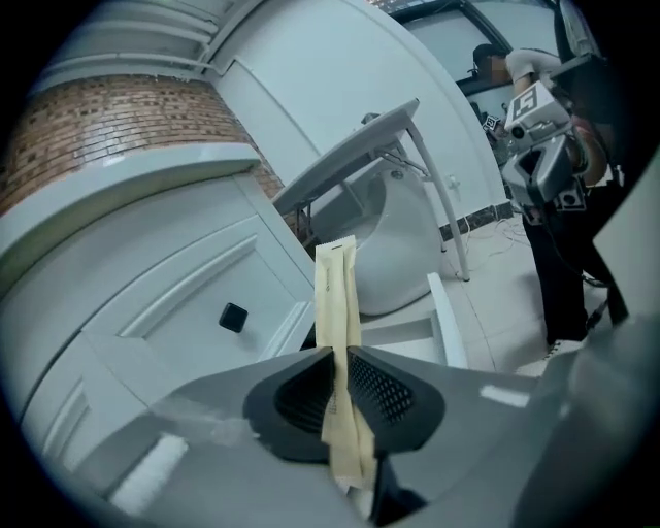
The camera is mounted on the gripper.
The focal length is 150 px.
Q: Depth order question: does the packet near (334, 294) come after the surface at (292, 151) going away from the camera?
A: no
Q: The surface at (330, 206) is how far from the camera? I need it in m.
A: 1.163m
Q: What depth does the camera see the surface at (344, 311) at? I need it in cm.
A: 10.3cm
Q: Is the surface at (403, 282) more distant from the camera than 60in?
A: no
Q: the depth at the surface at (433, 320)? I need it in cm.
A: 22.2cm
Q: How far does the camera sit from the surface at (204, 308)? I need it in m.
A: 0.134m
